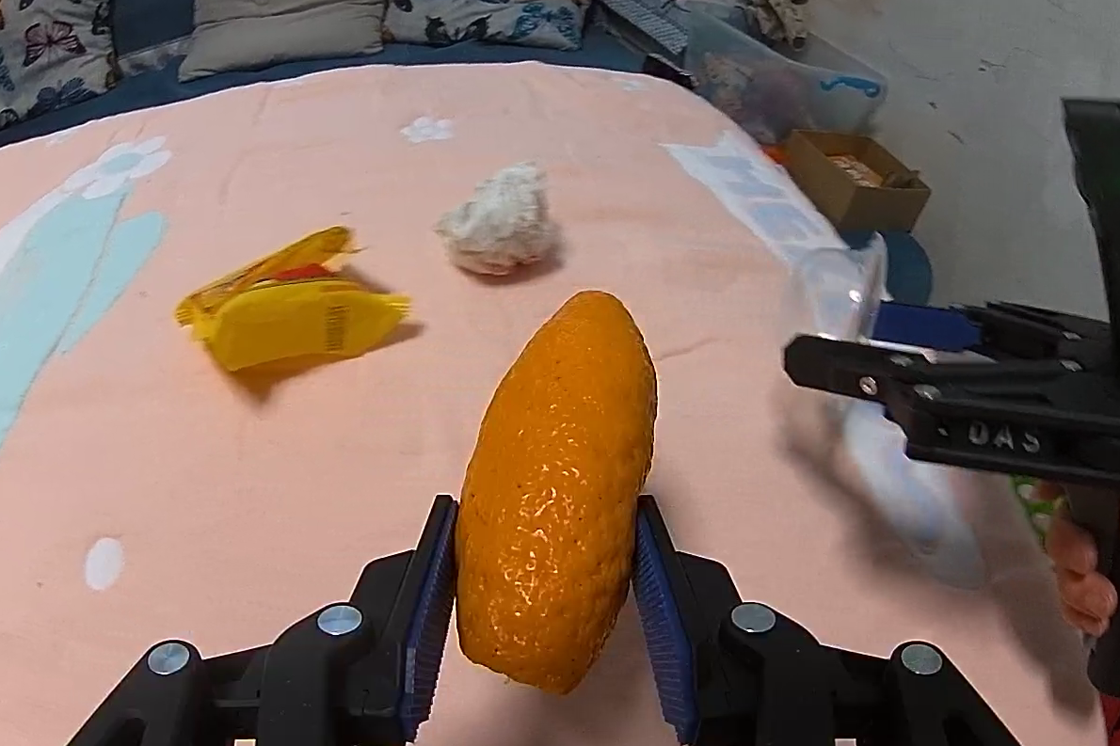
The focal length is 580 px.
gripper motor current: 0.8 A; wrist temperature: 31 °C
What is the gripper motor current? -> 0.8 A
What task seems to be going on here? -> Hand-held grippers seem to be picking up scraps and litter from a bed, including a piece of orange peel.
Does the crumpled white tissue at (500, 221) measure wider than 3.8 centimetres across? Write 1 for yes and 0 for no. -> 1
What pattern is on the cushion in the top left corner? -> Butterflies
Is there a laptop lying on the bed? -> No, there is no laptop on the bed.
